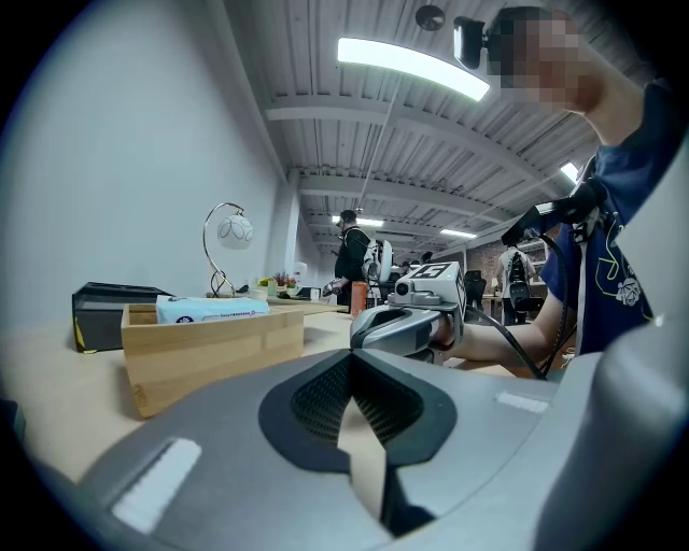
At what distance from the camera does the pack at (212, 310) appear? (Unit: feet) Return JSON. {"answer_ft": 0.5}
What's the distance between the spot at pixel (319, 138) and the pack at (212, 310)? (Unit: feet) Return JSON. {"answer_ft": 9.4}
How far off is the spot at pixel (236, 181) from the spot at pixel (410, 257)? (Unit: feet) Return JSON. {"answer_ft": 15.1}
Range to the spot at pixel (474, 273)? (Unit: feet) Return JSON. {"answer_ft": 8.0}
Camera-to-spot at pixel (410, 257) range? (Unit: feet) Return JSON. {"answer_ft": 15.5}
